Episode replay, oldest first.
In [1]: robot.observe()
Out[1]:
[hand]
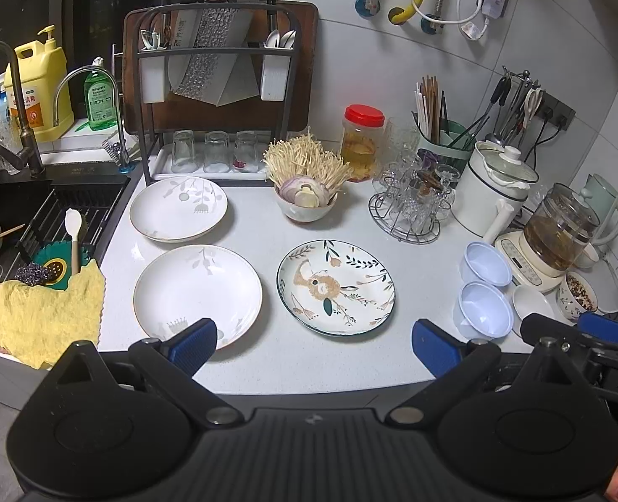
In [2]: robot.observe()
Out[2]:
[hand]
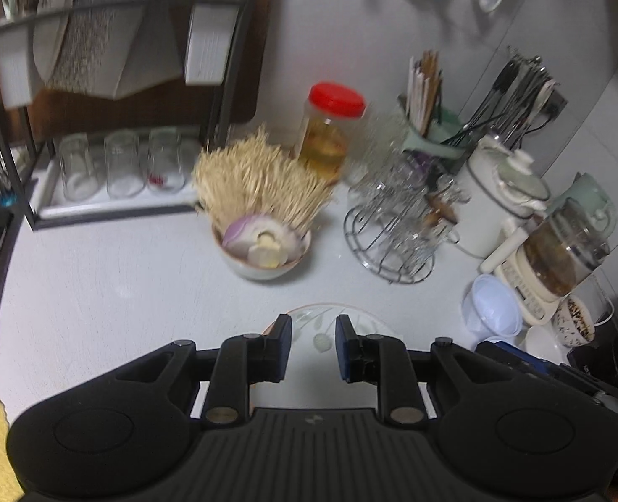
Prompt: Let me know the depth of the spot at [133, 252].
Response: Around 36.3 centimetres.

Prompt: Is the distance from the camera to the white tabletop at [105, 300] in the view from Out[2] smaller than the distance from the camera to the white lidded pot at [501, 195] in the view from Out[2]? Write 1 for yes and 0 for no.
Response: 1

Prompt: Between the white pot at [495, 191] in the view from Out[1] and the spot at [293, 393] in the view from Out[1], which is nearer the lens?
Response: I'd say the spot at [293, 393] in the view from Out[1].

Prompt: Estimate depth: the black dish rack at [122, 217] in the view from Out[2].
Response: Roughly 38.5 centimetres.

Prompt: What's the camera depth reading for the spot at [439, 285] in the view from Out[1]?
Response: Close to 55.1 centimetres.

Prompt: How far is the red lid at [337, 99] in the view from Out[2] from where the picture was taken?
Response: Depth: 43.7 centimetres.

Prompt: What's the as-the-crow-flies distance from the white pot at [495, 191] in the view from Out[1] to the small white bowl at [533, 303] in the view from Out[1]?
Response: Around 25.4 centimetres.

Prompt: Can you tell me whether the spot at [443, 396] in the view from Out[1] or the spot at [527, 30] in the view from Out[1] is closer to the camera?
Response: Going with the spot at [443, 396] in the view from Out[1].

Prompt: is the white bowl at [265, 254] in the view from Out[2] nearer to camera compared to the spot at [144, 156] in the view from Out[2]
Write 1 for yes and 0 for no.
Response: 1

